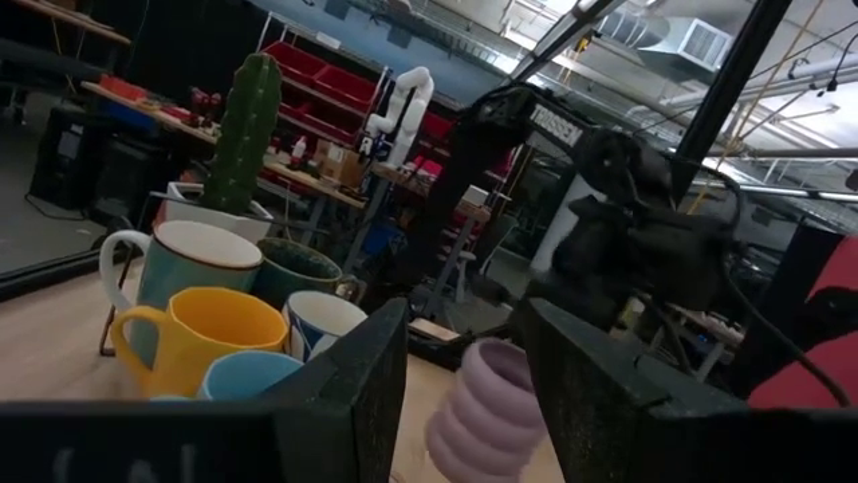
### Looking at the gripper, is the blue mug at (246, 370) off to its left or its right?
Left.

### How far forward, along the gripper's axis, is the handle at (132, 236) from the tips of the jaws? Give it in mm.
278 millimeters.

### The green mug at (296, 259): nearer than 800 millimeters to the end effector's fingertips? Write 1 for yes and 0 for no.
1

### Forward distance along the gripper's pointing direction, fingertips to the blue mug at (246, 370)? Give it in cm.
15.7 centimeters.

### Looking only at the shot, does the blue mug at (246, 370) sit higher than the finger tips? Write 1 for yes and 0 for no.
0.

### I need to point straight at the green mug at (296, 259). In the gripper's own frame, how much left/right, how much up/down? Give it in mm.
169 millimeters left; 132 millimeters down.

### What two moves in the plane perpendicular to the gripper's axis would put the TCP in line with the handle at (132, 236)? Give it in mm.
288 millimeters left; 72 millimeters down.

